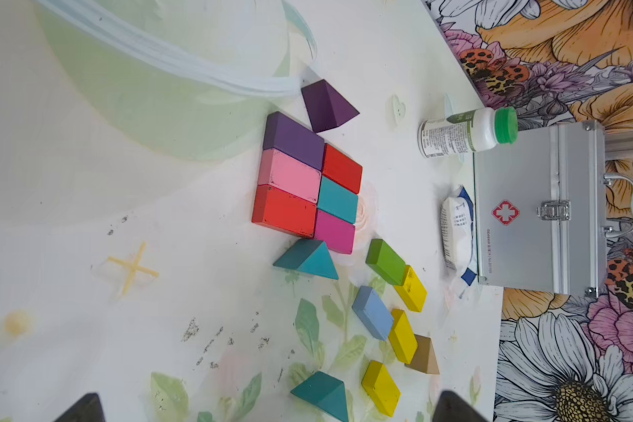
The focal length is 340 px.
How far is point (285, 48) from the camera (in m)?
0.30
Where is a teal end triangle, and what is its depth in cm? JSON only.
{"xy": [321, 391], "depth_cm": 29.8}
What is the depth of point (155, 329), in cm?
22.2
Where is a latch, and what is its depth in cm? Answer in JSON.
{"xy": [555, 210], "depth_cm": 53.1}
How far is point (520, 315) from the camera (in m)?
0.76
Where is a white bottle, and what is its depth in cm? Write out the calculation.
Location: (481, 129)
Edges: (463, 112), (472, 151)
Size in the image = sqrt((472 - 463)^2 + (151 - 112)^2) = 40 px
Real size ≈ 4.8 cm
Distance from the camera = focal length * real size / size in the image = 340 * 4.8 / 40 = 40.8 cm
